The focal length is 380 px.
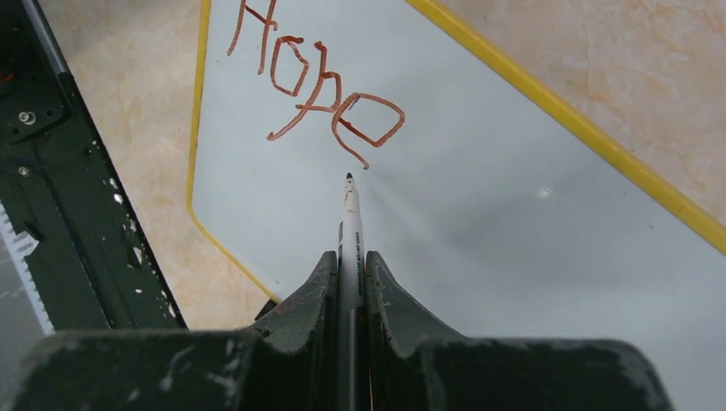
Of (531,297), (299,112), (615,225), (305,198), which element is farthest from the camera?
(305,198)

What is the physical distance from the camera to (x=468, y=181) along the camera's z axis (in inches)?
6.26

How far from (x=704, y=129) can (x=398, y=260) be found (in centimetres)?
34.4

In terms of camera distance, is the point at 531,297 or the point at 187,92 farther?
the point at 187,92

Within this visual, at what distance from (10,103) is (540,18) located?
1.755ft

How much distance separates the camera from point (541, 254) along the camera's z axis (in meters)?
0.160

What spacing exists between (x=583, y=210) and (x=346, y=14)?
0.121 metres

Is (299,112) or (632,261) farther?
(299,112)

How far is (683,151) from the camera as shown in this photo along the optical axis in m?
0.344

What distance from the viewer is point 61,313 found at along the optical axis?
0.372 m

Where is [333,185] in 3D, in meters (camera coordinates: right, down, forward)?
(-0.016, -0.011, 0.206)

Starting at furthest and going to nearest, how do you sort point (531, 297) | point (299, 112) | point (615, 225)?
1. point (299, 112)
2. point (531, 297)
3. point (615, 225)

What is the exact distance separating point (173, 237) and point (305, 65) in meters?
0.273

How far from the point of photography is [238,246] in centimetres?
33.1

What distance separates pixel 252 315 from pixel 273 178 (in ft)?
0.601

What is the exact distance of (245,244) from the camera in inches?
12.57

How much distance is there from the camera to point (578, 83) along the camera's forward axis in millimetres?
354

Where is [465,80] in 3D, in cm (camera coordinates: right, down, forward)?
(3.8, -4.6, 13.9)

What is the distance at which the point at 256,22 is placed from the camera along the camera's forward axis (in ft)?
0.601

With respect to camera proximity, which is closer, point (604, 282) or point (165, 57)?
point (604, 282)

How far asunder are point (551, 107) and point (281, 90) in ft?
0.417

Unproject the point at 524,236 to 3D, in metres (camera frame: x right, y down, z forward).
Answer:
(0.069, 0.013, 0.160)

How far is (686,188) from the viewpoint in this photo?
342mm
